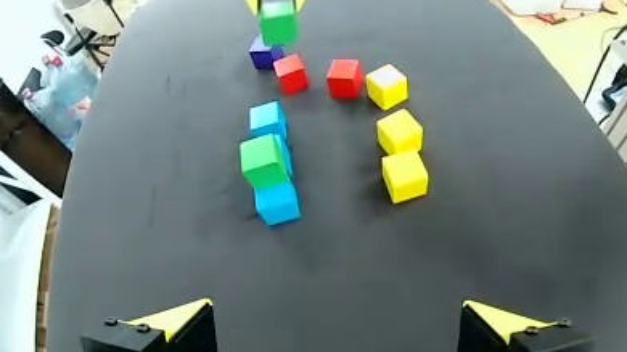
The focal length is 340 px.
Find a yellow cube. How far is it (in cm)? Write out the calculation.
Position in the image: (404, 171)
Edges: (399, 155), (412, 198)
Size in the image = √((412 − 399)² + (198 − 155)²) = 45 px
Physical size ≈ 3.7 cm
Depth = focal length × physical size / size in the image = 340 × 3.7 / 45 = 28.0 cm
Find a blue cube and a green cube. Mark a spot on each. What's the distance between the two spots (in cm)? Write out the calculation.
Blue cube: at (278, 200), depth ≈ 27.4 cm
Green cube: at (264, 167), depth ≈ 26.0 cm
Difference in the image plane ≈ 2.7 cm
Depth difference = 27.4 − 26.0 = 1.4 cm
Distance = √(difference in the image plane² + depth difference²) = √(2.7² + 1.4²) = 3.0 cm
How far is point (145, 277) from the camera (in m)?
0.29
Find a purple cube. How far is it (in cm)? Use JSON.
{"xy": [261, 53], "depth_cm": 39.0}
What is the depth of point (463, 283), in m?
0.24
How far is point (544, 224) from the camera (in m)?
0.25
